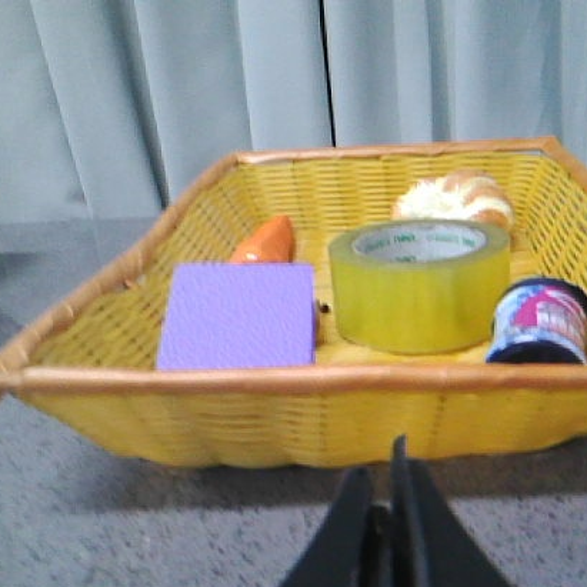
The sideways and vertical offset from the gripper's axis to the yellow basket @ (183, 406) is 76 millimeters left and 50 millimeters down.
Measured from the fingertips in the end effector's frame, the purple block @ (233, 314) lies 62 millimeters left, 26 millimeters down and 175 millimeters forward.
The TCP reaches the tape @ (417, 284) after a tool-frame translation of 19 millimeters right, 42 millimeters down and 267 millimeters forward.
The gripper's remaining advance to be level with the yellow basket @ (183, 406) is 139 millimeters.
